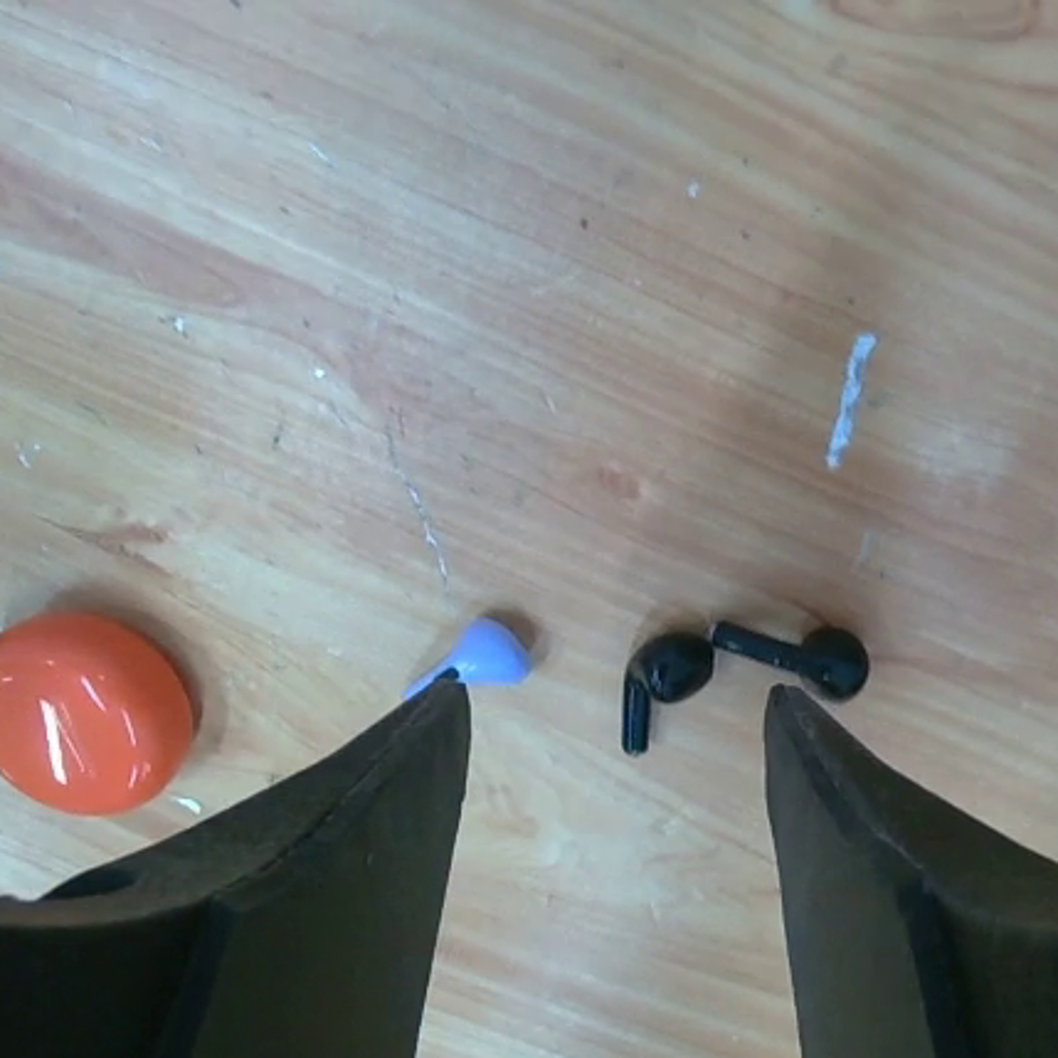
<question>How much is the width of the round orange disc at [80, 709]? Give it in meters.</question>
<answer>0.048</answer>
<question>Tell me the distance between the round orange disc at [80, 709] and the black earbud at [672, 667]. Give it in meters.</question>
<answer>0.129</answer>
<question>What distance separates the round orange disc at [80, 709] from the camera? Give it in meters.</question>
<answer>0.206</answer>
